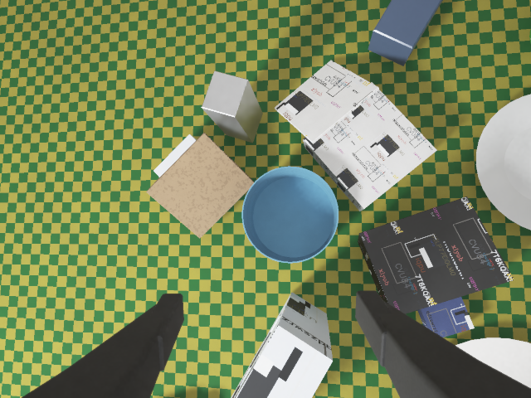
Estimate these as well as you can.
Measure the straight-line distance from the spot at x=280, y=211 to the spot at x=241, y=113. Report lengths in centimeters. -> 13.5
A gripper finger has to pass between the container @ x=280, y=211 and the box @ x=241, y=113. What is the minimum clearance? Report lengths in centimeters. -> 5.8
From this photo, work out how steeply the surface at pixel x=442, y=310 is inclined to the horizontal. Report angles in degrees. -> 0
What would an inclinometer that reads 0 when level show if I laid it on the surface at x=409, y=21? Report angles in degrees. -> 0
